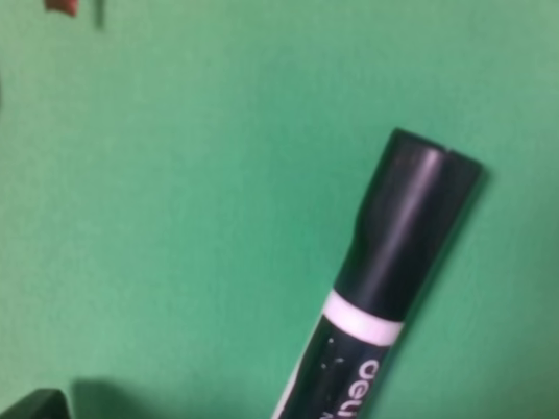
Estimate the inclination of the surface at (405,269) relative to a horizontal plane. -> about 4°
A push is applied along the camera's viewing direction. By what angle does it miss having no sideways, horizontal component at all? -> about 11°
